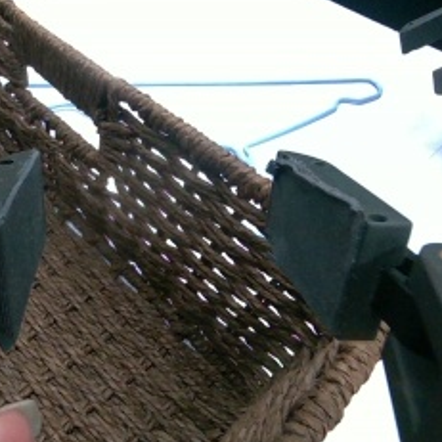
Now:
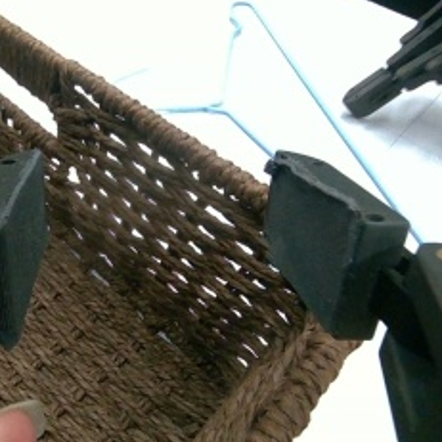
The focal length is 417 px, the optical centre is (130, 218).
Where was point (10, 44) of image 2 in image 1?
[61, 61]
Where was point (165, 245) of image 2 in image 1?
[198, 255]
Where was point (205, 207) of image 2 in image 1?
[241, 220]
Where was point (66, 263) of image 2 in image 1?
[97, 268]
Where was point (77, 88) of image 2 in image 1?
[122, 104]
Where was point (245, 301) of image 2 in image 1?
[274, 311]
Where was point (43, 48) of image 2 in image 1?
[93, 67]
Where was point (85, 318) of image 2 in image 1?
[114, 322]
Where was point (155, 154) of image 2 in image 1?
[196, 168]
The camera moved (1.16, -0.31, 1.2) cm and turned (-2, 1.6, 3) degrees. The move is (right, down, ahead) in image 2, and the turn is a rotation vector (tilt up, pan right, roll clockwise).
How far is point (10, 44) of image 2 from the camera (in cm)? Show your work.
In image 1: (61, 61)
Lens distortion: small
Without the rotation = (61, 61) rotated by (2, -1.6, -3) degrees = (39, 47)
Shift in x = 39 - 10 = 29 px
Pixels from centre = 39 - 130 = -91 px
Depth = (focal length * move right - pixels from centre * move ahead) / shift = (417 * 1.16 - (-91) * 1.2) / 29 = (483.72 - (-109.2)) / 29 = 592.92 / 29 = 20.4 cm
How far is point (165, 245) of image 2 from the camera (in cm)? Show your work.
In image 1: (198, 255)
Lens distortion: small
Without the rotation = (198, 255) rotated by (2, -1.6, -3) degrees = (187, 237)
Shift in x = 187 - 165 = 22 px
Pixels from centre = 187 - 130 = 57 px
Depth = (focal length * move right - pixels from centre * move ahead) / shift = (417 * 1.16 - 57 * 1.2) / 22 = (483.72 - 68.4) / 22 = 415.32 / 22 = 18.9 cm
